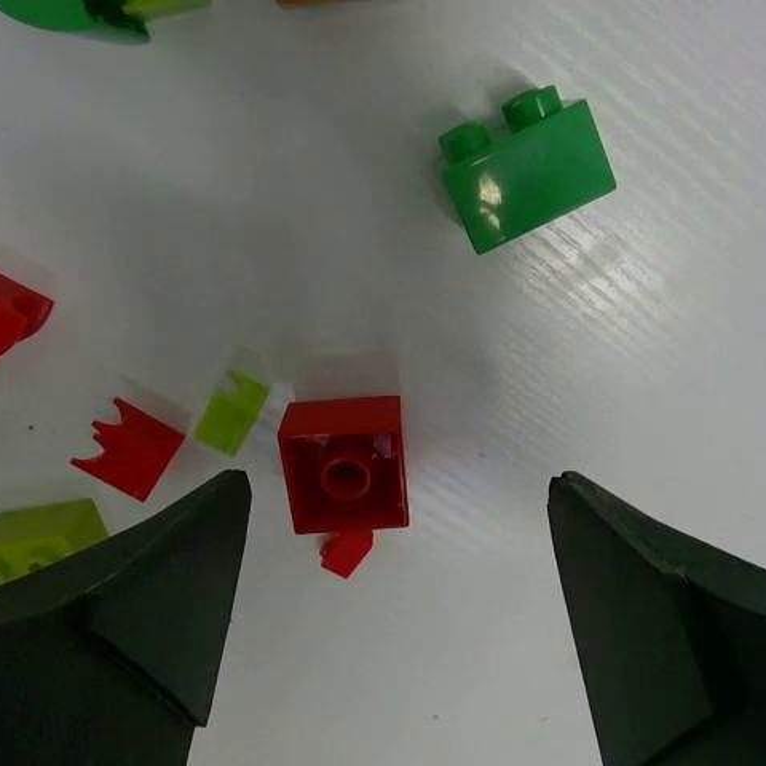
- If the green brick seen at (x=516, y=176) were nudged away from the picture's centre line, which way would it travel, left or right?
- Right
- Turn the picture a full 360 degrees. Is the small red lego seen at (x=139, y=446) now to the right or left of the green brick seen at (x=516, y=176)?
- Left
